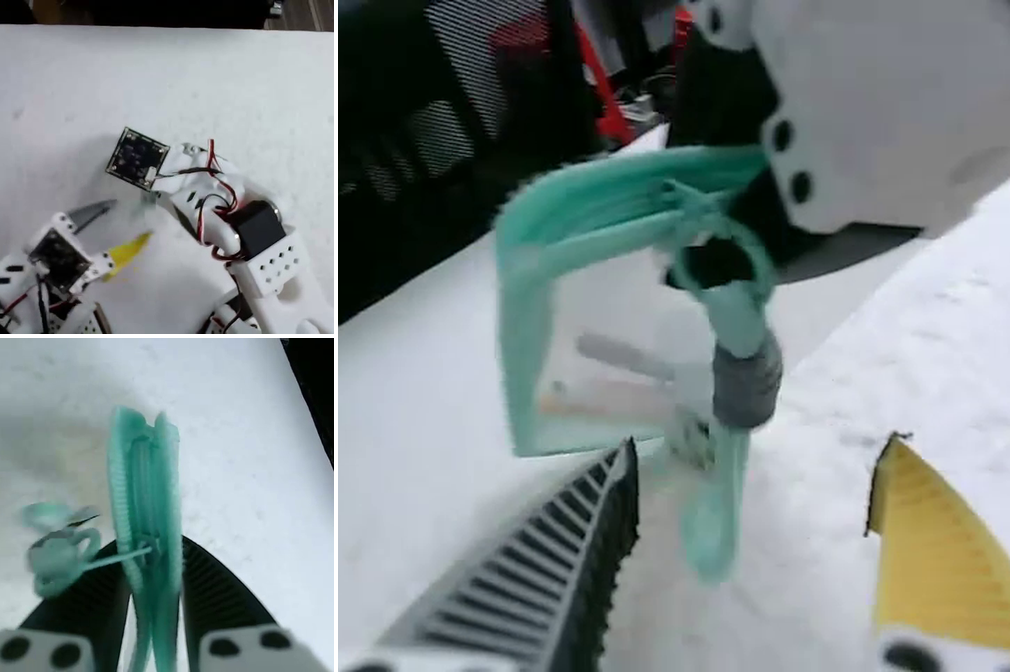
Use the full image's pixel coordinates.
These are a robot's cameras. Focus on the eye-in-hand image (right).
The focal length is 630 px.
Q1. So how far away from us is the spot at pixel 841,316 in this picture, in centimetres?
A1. 38.8 centimetres.

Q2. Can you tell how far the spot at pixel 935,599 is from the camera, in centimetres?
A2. 8.9 centimetres.

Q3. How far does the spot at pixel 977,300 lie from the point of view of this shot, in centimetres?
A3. 37.0 centimetres.

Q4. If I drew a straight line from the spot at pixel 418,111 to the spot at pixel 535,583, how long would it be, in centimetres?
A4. 57.6 centimetres.

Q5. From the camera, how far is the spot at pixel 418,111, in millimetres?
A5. 572 millimetres.

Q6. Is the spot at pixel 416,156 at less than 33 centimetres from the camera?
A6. Nope.

